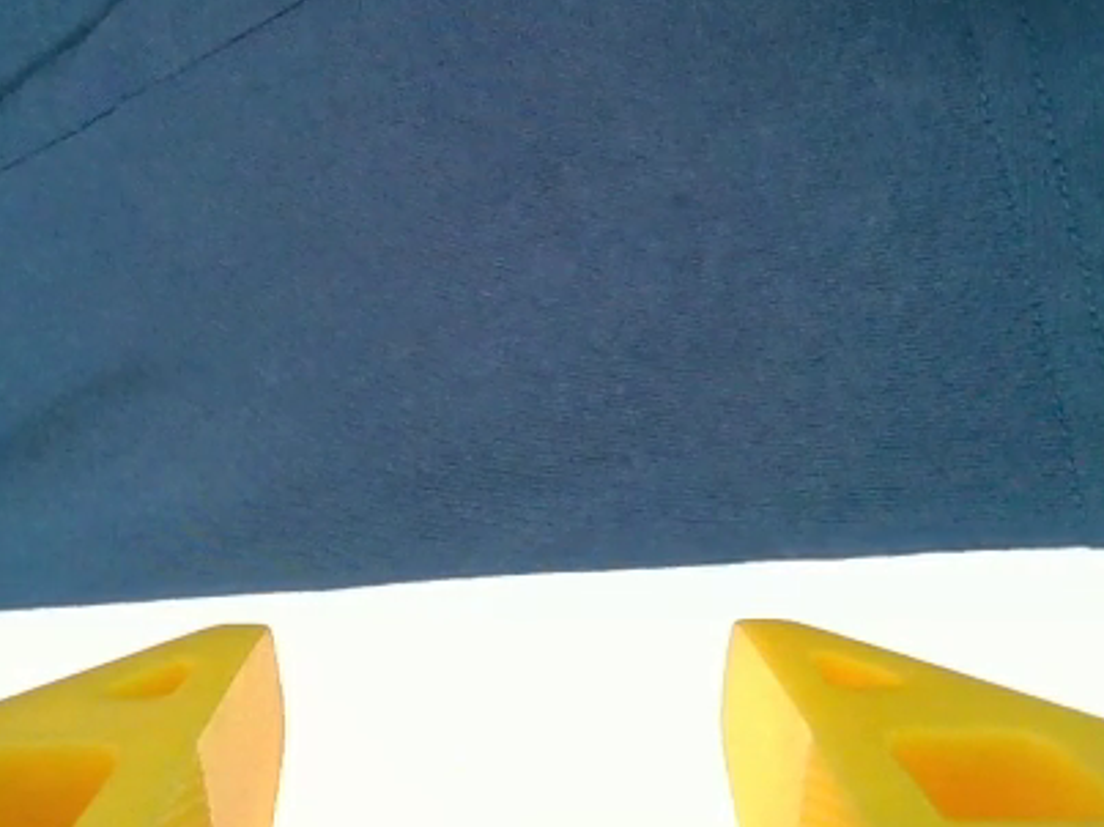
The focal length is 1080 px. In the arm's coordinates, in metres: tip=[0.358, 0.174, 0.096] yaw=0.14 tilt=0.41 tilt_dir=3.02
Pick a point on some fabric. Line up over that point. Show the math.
Fabric: pixel (357, 97)
Where the gripper would land: (707, 323)
Error right in the image ≈ -0.058 m
Error up in the image ≈ 0.031 m
Image right, in the arm's axes = (cos(yaw), sin(yaw)) = (cos(0.14), sin(0.14)) = (0.990, 0.140)
Image up, in the arm's axes = (-sin(yaw), cos(yaw)) = (-0.140, 0.990)
Move = error right × image right + error up × image up = -0.058 × (0.990, 0.140) + 0.031 × (-0.140, 0.990) = (-0.062, 0.023) m
New position = tip + move = (0.358, 0.174) + (-0.062, 0.023) = (0.296, 0.197) m
Length of the move = √((-0.062)² + 0.023²) = 0.066 m
Lined up to begin with (within 0.02 m)? 0.066 ≥ 0.02, so no
